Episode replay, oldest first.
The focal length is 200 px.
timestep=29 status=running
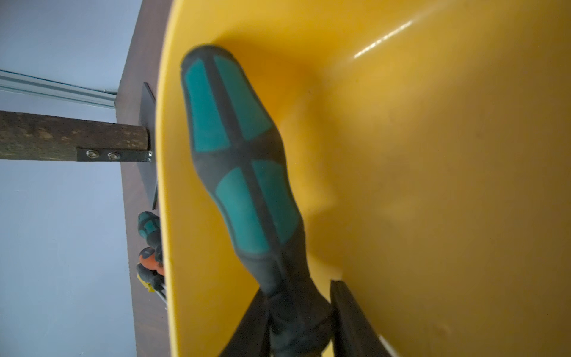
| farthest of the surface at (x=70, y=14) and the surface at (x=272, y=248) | surface at (x=70, y=14) |
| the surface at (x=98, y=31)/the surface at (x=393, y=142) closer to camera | surface at (x=393, y=142) |
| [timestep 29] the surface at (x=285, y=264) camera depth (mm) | 66 |
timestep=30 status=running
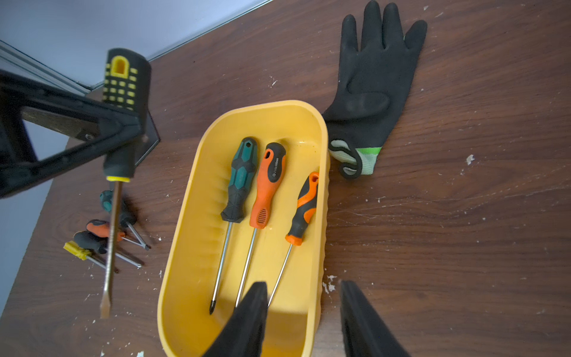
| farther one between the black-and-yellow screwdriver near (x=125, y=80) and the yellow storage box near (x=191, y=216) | yellow storage box |
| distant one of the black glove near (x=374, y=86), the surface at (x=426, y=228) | black glove near (x=374, y=86) |
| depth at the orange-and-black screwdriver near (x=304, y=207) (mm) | 222 |
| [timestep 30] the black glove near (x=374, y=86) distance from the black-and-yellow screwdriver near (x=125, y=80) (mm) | 251 |
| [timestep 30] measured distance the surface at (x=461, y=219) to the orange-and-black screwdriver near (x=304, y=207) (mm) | 150 |
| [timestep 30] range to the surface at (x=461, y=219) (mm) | 187 |
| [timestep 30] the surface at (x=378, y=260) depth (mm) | 202 |
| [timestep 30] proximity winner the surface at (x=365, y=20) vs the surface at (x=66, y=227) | surface at (x=365, y=20) |
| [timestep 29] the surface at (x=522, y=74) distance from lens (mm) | 58 |
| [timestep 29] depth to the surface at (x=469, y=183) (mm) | 70 |
